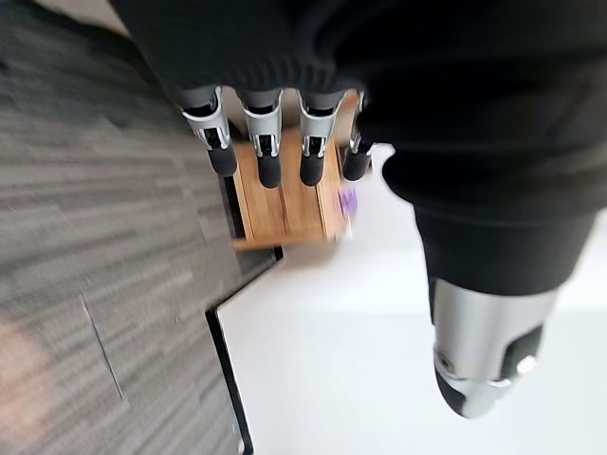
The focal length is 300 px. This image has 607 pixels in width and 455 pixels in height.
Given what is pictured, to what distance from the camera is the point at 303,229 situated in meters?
1.027

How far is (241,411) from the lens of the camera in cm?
108.0

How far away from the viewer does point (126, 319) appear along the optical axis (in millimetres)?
728

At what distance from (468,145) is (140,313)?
0.867 metres

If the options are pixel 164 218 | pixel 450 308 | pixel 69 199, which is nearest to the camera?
pixel 450 308

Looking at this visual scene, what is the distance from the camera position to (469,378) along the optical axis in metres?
0.110

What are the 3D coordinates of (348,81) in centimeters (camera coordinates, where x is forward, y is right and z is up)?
(6.9, 0.9, 3.8)

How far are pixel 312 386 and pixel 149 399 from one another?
0.463 metres

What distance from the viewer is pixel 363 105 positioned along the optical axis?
0.250 ft

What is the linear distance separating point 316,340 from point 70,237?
0.668 m

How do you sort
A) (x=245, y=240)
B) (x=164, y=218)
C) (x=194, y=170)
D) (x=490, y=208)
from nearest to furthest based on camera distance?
(x=490, y=208) < (x=164, y=218) < (x=194, y=170) < (x=245, y=240)

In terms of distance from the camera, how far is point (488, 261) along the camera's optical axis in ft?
0.255

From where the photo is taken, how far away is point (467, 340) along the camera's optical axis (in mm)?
100

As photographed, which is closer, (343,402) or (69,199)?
(69,199)

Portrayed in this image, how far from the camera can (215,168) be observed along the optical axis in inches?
6.66

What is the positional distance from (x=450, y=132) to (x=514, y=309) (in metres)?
0.057

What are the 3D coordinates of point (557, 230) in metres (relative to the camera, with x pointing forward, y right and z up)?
(0.068, 0.056, 0.003)

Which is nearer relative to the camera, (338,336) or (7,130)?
(7,130)

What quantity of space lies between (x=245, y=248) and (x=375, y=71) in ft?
3.879

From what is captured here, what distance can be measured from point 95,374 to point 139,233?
34.2 centimetres

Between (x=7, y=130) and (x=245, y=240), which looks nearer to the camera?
(x=7, y=130)

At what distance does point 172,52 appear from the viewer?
0.234 feet

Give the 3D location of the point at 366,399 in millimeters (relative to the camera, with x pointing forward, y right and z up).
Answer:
(893, 169, -468)
